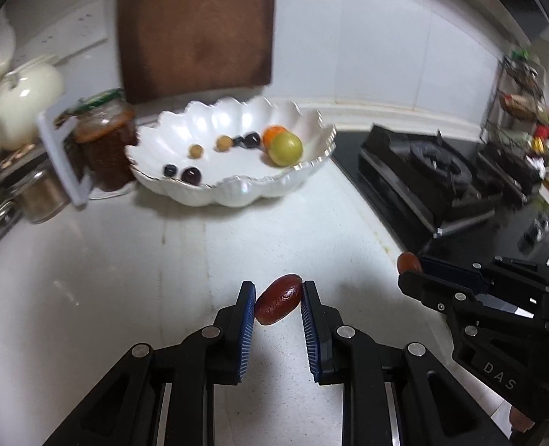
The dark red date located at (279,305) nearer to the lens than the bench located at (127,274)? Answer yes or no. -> Yes
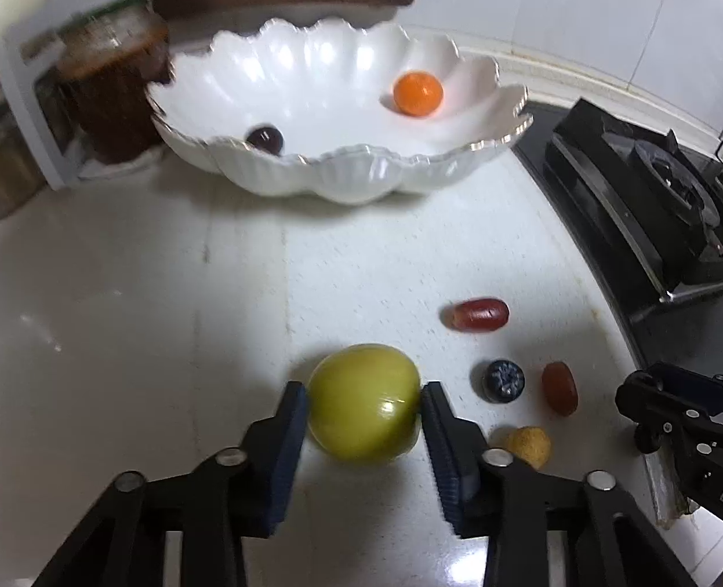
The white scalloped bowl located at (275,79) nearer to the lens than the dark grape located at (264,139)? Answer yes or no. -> No
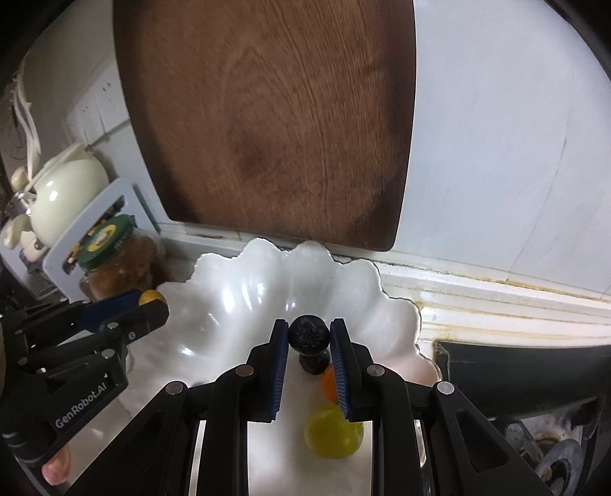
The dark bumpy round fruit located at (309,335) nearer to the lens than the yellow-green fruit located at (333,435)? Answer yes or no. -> Yes
